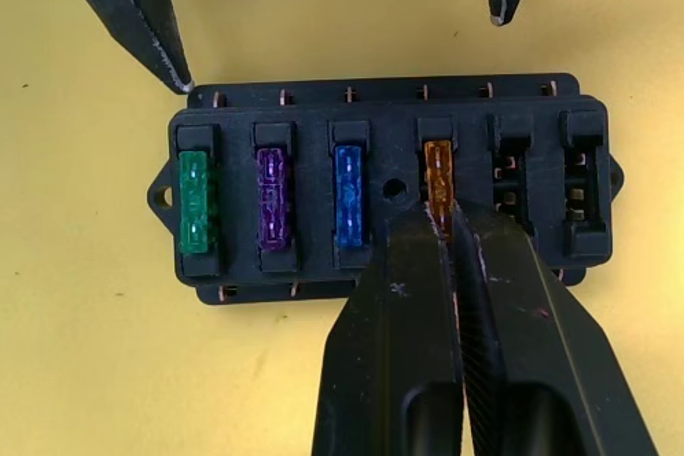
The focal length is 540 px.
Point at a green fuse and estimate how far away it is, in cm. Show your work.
Location: (197, 234)
Edges: (195, 151), (197, 253)
Size in pixels = √((197 − 195)² + (253 − 151)²) = 102 px
Real size ≈ 2.0 cm
Depth = focal length × real size / size in pixels = 540 × 2.0 / 102 = 10.6 cm
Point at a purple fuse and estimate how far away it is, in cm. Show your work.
Location: (274, 172)
Edges: (272, 147), (275, 250)
Size in pixels = √((275 − 272)² + (250 − 147)²) = 103 px
Real size ≈ 2.0 cm
Depth = focal length × real size / size in pixels = 540 × 2.0 / 103 = 10.5 cm
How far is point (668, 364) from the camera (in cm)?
13.6
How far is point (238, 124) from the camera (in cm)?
11.1
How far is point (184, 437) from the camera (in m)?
0.132
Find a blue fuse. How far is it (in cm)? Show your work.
Location: (346, 155)
Edges: (348, 146), (350, 246)
Size in pixels = √((350 − 348)² + (246 − 146)²) = 100 px
Real size ≈ 2.0 cm
Depth = focal length × real size / size in pixels = 540 × 2.0 / 100 = 10.8 cm
